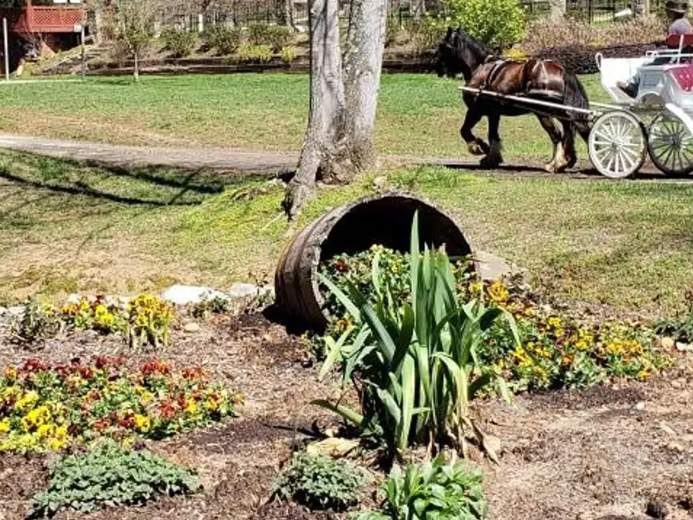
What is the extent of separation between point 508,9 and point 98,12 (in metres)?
16.1

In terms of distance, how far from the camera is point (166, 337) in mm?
7412

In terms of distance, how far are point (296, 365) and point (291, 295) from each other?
50cm

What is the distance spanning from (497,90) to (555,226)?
8.00 ft

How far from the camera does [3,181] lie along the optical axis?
20.1 m

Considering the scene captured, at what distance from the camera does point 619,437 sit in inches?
217

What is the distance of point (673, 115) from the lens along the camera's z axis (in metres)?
13.7

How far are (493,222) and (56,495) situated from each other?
27.0 feet

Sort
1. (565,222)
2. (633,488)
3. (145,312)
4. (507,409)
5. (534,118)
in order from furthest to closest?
(534,118) → (565,222) → (145,312) → (507,409) → (633,488)

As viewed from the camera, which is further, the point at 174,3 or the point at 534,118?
the point at 174,3

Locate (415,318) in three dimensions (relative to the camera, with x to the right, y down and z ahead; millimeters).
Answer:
(225, 191, 5130)

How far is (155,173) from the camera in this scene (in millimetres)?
19376

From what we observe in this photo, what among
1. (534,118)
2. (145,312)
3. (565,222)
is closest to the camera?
(145,312)

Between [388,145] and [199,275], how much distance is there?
293 inches

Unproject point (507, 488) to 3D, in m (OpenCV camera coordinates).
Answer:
(0.51, 0.73, 5.01)

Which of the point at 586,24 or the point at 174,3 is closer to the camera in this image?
the point at 586,24

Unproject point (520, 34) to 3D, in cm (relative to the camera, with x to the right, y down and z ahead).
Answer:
(344, -450, 3066)

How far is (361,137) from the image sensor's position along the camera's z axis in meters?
14.2

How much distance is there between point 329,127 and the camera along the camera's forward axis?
45.4 ft

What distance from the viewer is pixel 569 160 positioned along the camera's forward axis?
14.9 metres

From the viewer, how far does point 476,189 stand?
13901 mm

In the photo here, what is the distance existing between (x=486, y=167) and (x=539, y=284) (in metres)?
4.91

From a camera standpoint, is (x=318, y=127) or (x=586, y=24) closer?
(x=318, y=127)
